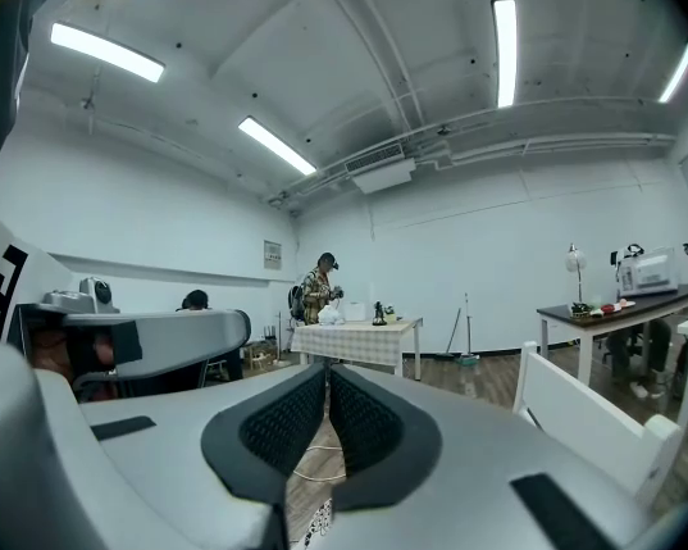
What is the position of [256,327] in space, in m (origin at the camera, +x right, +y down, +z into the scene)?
(-1.568, 0.968, 3.236)

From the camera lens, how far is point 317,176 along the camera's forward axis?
10.926 ft

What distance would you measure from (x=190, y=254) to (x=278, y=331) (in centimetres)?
210.5

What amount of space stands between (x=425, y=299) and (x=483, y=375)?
4.457ft

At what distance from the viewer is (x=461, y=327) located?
102.66 inches

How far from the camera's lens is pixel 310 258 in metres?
4.077

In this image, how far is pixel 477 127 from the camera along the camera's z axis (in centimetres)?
208.8

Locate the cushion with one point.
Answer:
(319, 521)

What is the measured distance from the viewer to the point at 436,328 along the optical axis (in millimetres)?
2799

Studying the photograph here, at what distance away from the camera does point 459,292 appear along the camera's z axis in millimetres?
2679

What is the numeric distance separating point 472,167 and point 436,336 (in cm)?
279.8

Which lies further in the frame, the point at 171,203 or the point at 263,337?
the point at 263,337

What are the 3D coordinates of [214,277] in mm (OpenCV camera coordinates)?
(-2015, 54, 2634)

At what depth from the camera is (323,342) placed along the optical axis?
1641 millimetres

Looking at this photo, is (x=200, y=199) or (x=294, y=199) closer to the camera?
(x=200, y=199)

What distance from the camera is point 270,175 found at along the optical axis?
316.3cm

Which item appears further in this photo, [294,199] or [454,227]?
[294,199]

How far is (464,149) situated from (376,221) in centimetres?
194.1
